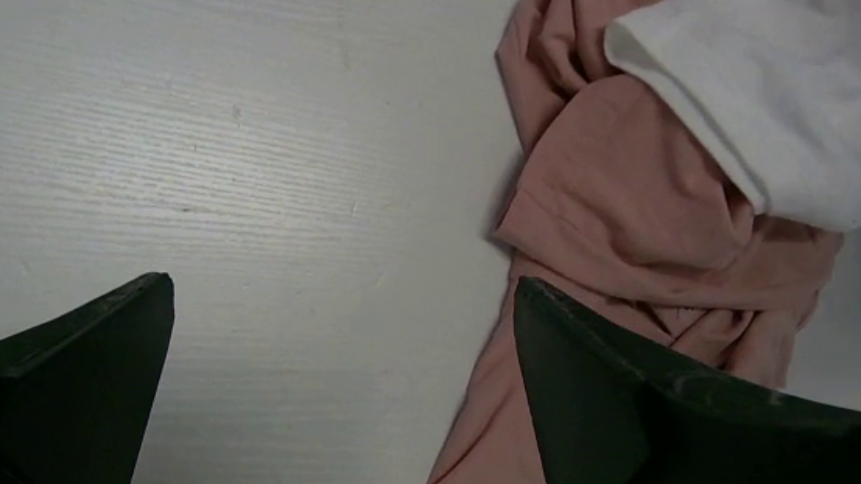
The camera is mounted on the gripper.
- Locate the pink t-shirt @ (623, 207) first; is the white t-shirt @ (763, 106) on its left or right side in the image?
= right
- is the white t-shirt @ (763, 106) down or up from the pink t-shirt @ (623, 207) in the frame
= up
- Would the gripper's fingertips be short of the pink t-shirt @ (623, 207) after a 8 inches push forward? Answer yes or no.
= No.
